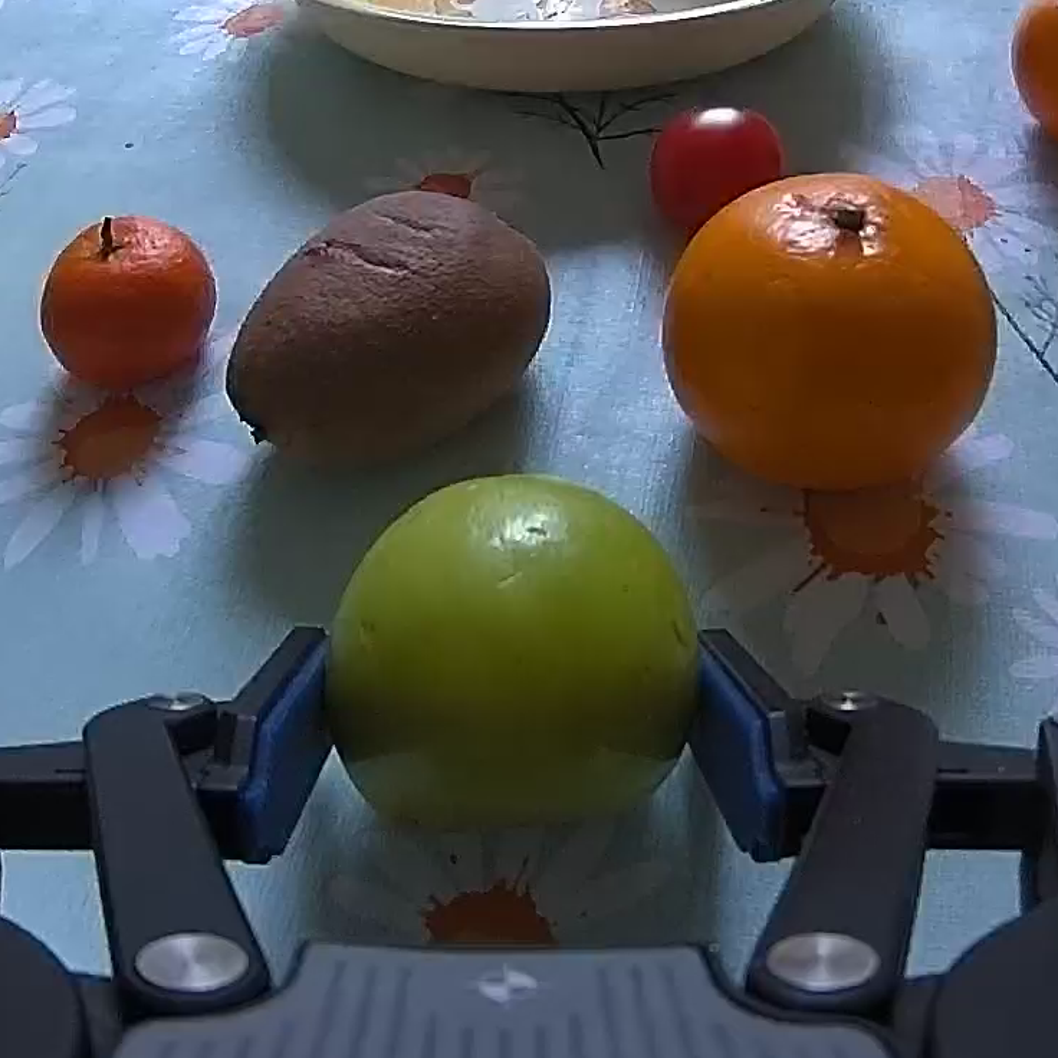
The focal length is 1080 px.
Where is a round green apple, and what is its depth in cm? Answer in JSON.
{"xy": [513, 649], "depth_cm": 11.4}
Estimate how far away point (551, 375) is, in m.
0.219
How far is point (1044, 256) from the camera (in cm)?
23.3
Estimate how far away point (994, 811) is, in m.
0.087
